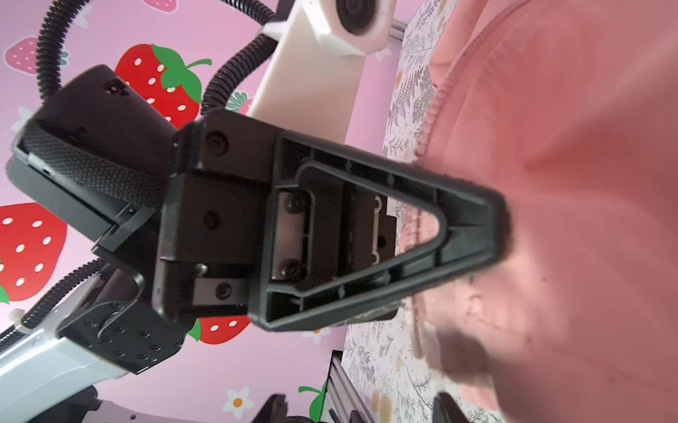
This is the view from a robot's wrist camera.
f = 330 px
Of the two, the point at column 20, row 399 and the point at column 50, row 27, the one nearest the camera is the point at column 50, row 27.
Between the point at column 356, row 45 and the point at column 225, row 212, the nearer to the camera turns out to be the point at column 225, row 212.
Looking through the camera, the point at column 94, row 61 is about 693mm away.
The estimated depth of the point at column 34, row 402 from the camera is 260mm.
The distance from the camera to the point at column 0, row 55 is 662mm.
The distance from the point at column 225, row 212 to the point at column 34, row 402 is 280mm.
